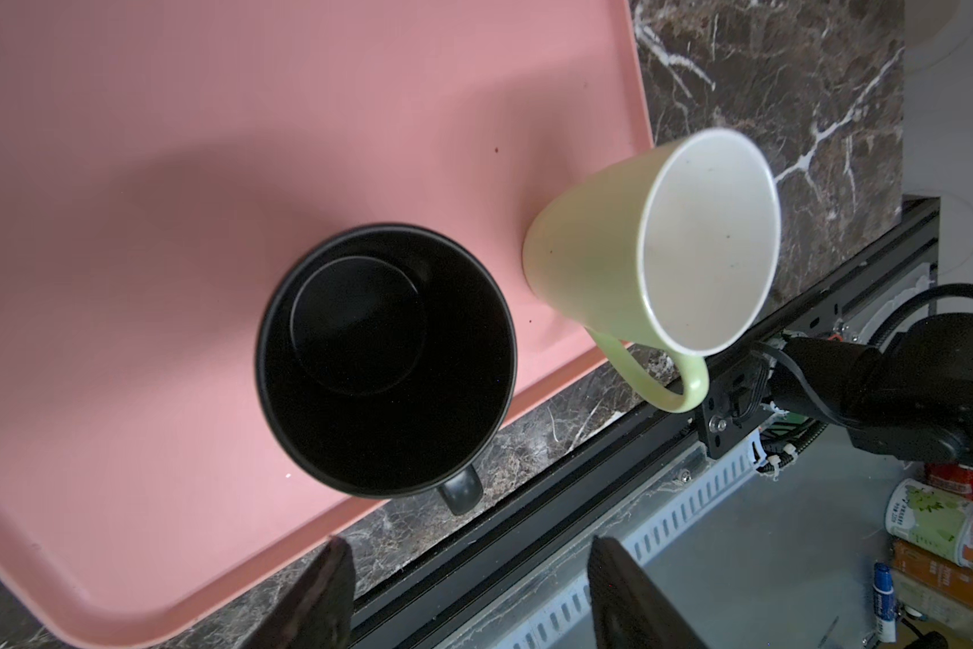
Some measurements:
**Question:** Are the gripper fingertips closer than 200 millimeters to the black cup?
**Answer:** yes

